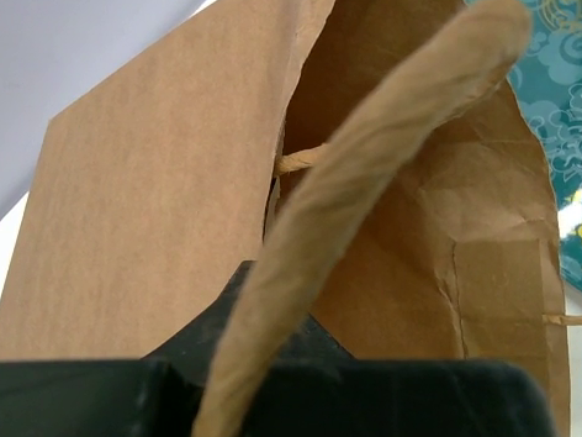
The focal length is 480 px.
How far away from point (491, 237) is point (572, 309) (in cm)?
9.1

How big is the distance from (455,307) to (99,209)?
18.8 cm

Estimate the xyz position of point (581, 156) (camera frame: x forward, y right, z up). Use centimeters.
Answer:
(31.4, 18.9, 4.1)

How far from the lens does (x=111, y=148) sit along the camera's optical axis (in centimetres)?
22.3

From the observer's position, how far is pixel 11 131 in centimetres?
45.6

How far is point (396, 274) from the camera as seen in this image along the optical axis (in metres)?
0.269

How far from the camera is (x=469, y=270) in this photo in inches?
10.08

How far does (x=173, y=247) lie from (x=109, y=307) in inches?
1.61

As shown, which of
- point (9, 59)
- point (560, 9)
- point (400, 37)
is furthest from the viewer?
point (9, 59)

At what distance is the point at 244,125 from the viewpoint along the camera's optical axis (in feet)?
0.542

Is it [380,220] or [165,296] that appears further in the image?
[380,220]

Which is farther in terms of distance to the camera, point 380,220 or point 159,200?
point 380,220

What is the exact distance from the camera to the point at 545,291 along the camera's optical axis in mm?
246

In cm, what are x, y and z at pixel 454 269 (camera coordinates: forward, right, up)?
(26.0, 8.8, -2.7)

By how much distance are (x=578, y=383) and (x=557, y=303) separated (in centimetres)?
7.3

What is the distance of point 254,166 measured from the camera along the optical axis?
0.155 meters

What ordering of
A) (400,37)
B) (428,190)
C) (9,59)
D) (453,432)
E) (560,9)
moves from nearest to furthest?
(453,432) < (400,37) < (428,190) < (560,9) < (9,59)

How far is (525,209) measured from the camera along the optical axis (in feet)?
0.798

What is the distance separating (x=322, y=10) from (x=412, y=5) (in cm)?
5.3

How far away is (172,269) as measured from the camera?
17.2cm

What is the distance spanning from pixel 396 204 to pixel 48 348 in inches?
7.21

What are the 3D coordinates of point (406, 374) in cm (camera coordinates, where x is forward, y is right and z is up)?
(3.4, 0.8, -1.1)
